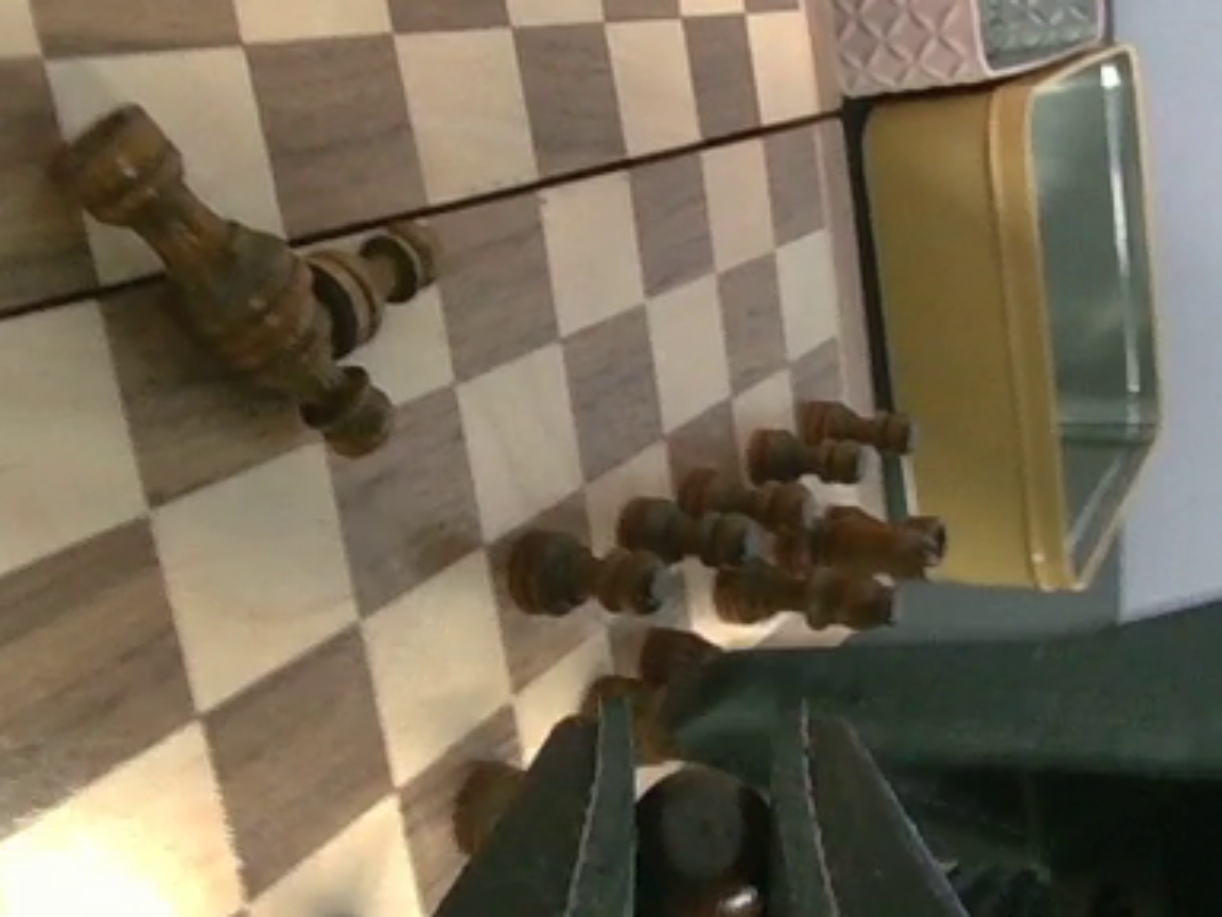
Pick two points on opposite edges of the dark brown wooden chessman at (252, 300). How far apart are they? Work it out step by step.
Actual size ~ 5.7 cm
Opposite edges: (82, 130), (386, 434)
Size in pixels = sqrt((386 - 82)**2 + (434 - 130)**2) = 430 px
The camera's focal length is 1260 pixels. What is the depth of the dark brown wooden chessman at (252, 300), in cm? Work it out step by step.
Depth = focal length * actual size / size in pixels = 1260 * 5.7 / 430 = 16.7 cm
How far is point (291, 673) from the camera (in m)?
0.18
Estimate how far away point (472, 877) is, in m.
0.07
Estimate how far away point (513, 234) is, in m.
0.23
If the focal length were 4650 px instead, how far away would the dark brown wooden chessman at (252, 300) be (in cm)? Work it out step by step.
Depth = focal length * actual size / size in pixels = 4650 * 5.7 / 430 = 61.6 cm
